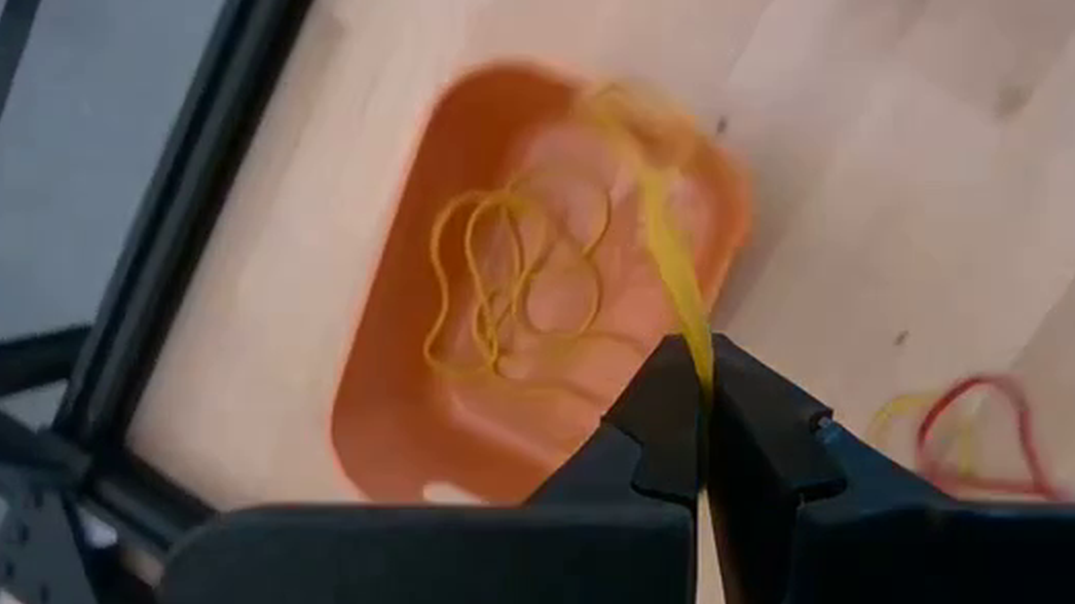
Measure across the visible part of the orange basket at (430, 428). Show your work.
Physical span ≈ 13.9 cm
Edges: (463, 489), (582, 130)
Span in pixels = √((582 - 463)² + (489 - 130)²) = 378 px
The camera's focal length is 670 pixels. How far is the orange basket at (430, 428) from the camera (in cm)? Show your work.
Distance = focal length × physical span / span in pixels = 670 × 13.9 / 378 = 24.6 cm
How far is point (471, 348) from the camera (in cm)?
26.6
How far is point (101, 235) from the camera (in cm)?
124.7
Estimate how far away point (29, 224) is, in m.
1.267
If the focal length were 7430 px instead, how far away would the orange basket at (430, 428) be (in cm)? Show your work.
Distance = focal length × physical span / span in pixels = 7430 × 13.9 / 378 = 273.2 cm
